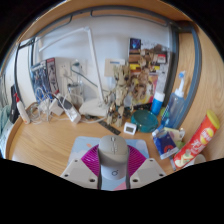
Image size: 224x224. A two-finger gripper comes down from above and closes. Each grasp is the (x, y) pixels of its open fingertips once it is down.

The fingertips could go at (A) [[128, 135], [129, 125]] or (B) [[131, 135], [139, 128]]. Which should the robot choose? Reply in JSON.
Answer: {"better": "A", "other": "blocked"}

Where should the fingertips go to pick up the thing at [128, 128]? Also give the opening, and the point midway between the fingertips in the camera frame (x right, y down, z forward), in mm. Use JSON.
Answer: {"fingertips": [[119, 129], [138, 132]], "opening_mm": 75, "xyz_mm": [66, 74, 326]}

